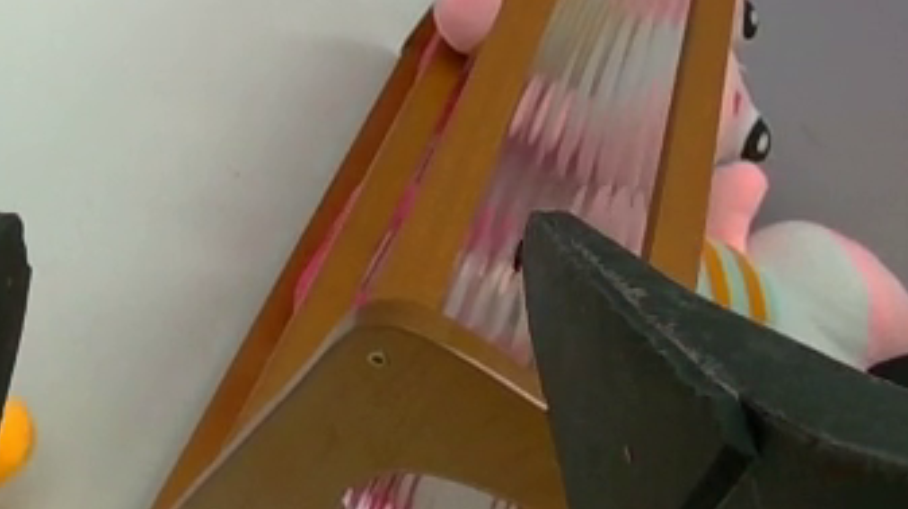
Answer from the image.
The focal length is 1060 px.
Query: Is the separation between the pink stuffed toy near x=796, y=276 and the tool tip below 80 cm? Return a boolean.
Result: True
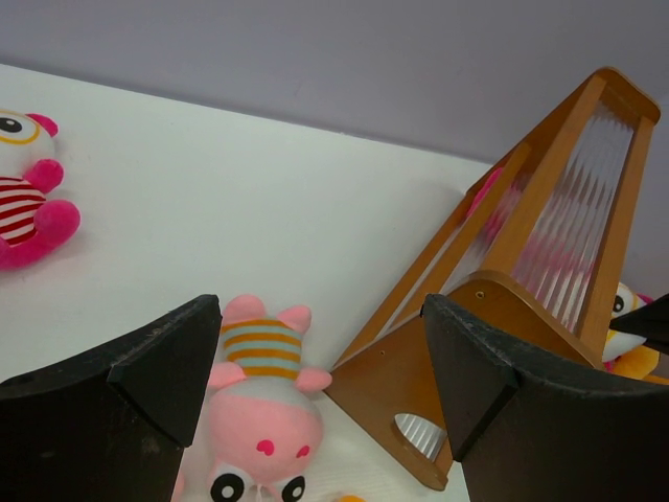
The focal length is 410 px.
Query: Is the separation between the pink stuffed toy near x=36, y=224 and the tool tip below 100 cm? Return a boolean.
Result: True
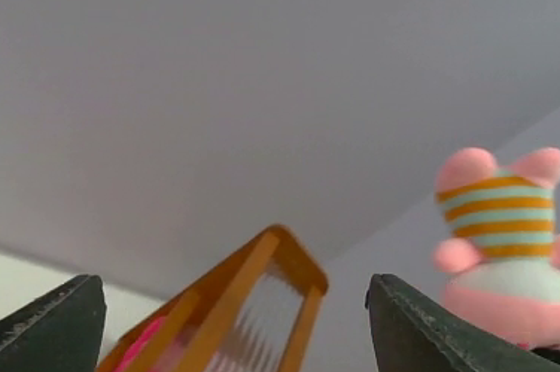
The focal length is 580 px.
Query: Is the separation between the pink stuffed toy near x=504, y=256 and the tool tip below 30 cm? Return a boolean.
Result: False
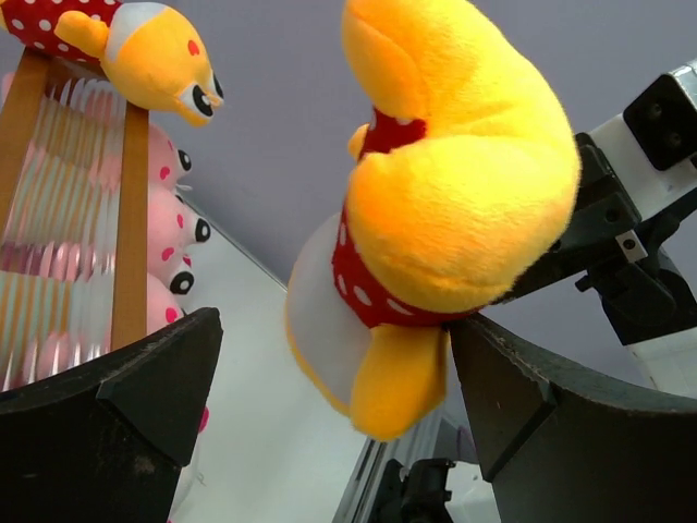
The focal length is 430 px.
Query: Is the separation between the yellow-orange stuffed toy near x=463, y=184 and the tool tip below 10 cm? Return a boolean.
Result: True
